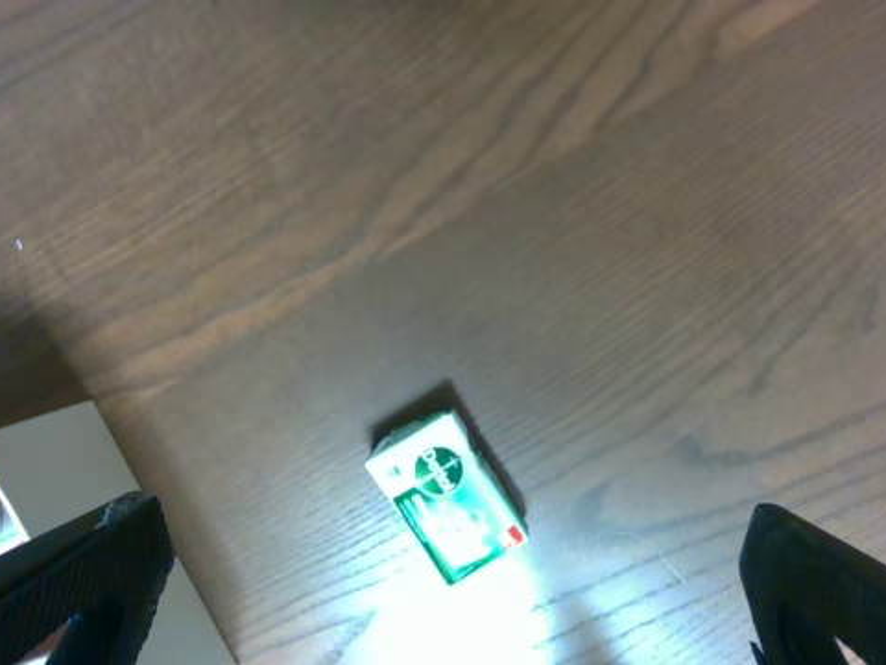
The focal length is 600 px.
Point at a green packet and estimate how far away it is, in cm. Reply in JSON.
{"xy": [434, 473], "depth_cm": 32.7}
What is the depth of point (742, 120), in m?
0.339
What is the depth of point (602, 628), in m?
0.363
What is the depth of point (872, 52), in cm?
33.5
